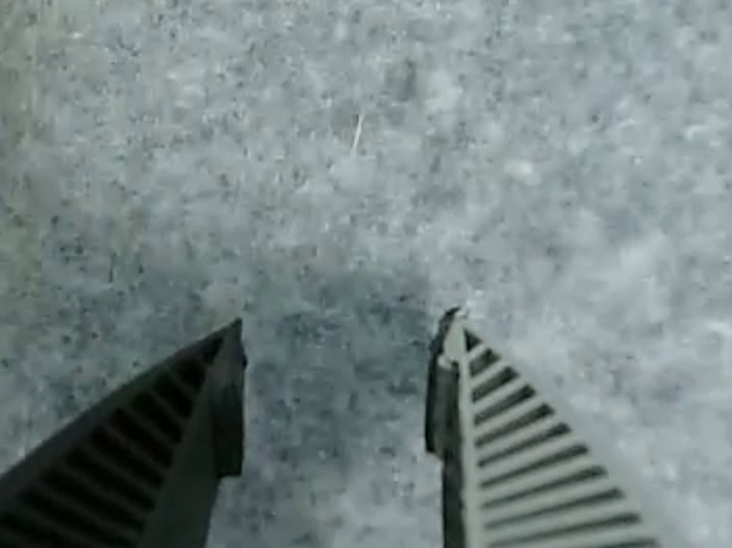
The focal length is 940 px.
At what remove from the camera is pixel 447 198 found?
12.9cm

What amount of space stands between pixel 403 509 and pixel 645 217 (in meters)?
0.050

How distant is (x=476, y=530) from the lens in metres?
0.092

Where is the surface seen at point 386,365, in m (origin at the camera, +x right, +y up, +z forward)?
(0.003, -0.012, 0.130)

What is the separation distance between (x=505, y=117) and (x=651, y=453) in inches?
1.86

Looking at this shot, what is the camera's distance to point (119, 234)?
0.133 meters

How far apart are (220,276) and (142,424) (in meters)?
0.028

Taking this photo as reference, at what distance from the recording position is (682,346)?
0.126m

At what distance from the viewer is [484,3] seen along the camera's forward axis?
12.9 cm

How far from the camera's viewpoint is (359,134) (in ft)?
0.426

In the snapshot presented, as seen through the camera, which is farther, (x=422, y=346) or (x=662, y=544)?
(x=422, y=346)

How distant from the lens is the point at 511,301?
12.8cm

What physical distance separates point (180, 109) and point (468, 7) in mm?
43

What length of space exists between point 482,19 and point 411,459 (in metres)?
0.061

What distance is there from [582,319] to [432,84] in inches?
1.46

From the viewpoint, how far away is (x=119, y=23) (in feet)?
0.440

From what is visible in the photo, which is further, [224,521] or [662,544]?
[224,521]

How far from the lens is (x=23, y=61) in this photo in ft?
0.446

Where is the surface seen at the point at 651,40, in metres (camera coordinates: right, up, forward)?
(0.037, 0.031, 0.127)

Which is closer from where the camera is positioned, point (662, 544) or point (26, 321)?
point (662, 544)

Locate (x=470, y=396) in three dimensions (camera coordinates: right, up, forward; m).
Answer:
(0.012, -0.014, 0.110)
